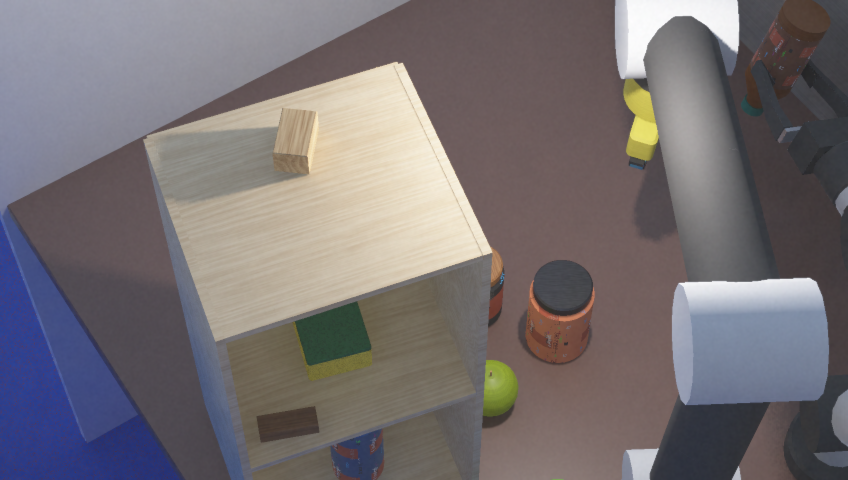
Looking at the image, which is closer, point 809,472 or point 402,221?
point 402,221

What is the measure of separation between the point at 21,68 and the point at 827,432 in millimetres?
1013

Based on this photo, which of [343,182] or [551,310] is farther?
[551,310]

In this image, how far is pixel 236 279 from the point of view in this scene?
1.508 meters

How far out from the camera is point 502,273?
2030 mm

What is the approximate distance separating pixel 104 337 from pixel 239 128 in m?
0.577

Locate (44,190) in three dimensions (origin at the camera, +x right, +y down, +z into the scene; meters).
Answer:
(-0.487, -0.064, 2.202)

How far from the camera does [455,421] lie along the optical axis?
1.899 m

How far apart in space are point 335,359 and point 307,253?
229 millimetres

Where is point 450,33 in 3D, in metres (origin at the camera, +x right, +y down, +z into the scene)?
(0.036, -0.282, 2.343)

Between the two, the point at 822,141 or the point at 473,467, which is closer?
the point at 473,467

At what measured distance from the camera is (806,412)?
191.6 cm

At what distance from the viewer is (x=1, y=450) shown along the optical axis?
2.744 metres

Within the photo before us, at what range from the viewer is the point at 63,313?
8.012 feet

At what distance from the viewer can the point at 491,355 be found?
6.789 ft

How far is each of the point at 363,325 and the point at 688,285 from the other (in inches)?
16.84

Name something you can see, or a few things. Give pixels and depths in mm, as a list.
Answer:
- jar [559,311]: 1962 mm

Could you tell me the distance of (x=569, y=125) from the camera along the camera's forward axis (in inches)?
88.86
